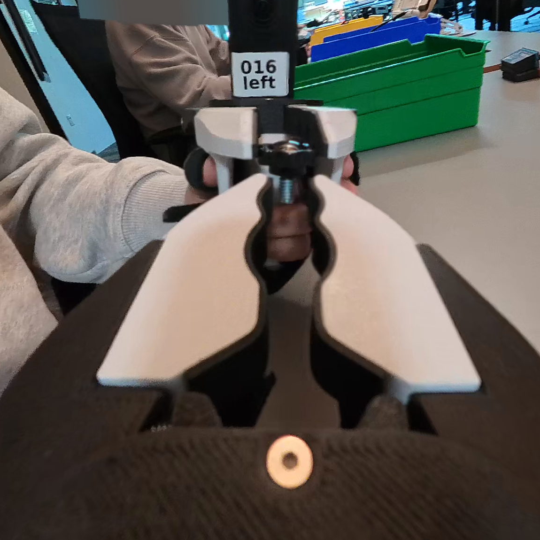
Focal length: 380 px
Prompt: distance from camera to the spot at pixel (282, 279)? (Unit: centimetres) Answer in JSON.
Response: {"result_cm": 25}

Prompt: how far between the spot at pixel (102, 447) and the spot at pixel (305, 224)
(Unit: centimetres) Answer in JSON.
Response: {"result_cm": 17}

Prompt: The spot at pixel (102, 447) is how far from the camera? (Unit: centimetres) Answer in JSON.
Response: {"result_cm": 6}

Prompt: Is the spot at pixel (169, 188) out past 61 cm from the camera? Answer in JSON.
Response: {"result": false}

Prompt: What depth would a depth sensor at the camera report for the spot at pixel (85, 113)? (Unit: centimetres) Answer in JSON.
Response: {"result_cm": 400}

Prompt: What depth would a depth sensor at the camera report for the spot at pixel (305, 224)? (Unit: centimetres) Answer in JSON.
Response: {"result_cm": 22}

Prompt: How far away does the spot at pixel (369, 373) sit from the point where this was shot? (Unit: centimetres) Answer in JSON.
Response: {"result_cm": 7}

